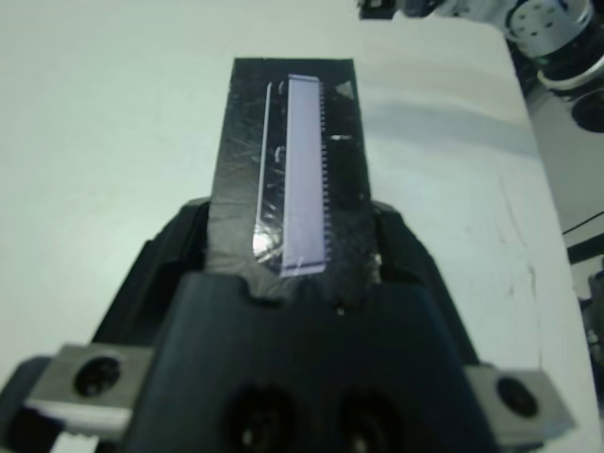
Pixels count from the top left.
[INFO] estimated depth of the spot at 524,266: 24.7 centimetres.
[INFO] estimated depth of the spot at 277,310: 5.3 centimetres.
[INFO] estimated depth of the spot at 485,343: 20.8 centimetres.
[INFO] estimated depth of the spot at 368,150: 29.6 centimetres.
